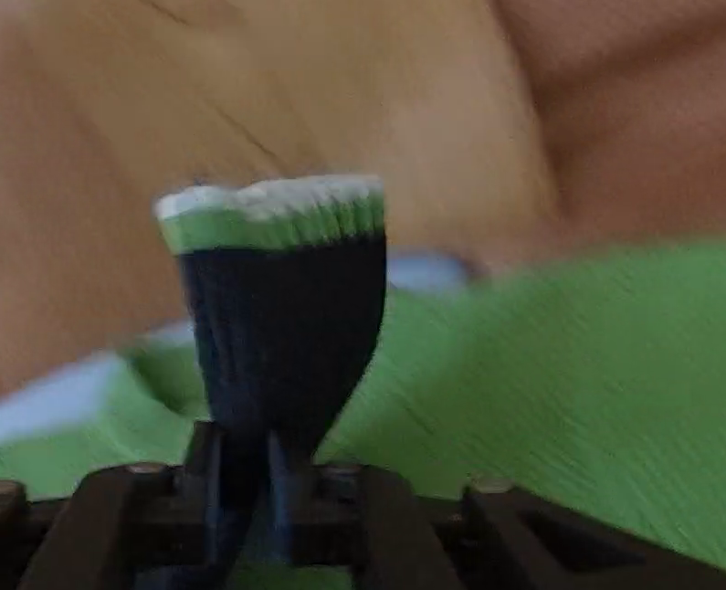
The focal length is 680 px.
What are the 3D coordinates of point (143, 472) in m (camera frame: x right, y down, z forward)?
(-0.030, 0.025, 0.091)

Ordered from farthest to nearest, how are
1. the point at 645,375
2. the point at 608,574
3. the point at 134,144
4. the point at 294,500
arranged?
1. the point at 134,144
2. the point at 645,375
3. the point at 294,500
4. the point at 608,574

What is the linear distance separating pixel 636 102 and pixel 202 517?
0.21 meters

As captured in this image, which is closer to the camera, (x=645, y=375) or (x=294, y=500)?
(x=294, y=500)

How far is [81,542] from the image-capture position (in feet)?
0.23

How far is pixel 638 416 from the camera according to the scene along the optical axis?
0.17m

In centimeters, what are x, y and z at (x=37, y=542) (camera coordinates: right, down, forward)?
(-4.1, 3.2, 7.6)

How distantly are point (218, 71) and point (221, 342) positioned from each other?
0.447 ft

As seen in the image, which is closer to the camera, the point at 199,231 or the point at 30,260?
the point at 199,231

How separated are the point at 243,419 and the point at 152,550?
0.106 ft

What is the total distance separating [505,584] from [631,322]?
0.14 m

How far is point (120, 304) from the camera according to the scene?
0.28m

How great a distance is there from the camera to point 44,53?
20.5 centimetres

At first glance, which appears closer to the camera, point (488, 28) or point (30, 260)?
point (488, 28)

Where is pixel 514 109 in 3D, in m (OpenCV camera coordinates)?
(0.054, -0.064, 0.228)

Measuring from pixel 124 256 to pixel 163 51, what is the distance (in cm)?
9.4

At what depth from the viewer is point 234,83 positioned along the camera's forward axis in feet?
0.71

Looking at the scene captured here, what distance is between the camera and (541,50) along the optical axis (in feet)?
0.70

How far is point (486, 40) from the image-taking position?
0.21m

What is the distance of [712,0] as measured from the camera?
0.20 m

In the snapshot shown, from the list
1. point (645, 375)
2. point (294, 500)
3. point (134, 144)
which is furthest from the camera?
point (134, 144)

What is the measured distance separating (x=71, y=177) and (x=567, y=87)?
0.609 ft

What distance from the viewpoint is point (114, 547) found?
70 millimetres
